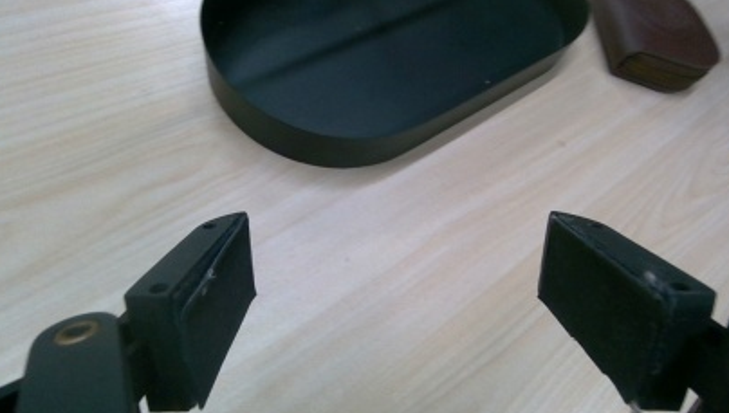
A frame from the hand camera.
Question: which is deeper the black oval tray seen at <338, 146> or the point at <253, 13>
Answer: the point at <253, 13>

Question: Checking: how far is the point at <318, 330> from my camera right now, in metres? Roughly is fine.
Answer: approx. 0.18 metres

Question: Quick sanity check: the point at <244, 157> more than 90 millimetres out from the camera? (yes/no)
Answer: yes

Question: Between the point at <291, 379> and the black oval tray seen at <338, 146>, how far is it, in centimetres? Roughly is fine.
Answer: approx. 11 centimetres

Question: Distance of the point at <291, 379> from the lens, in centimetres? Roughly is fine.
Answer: approx. 17 centimetres

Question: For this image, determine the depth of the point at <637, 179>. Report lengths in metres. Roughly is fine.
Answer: approx. 0.27 metres

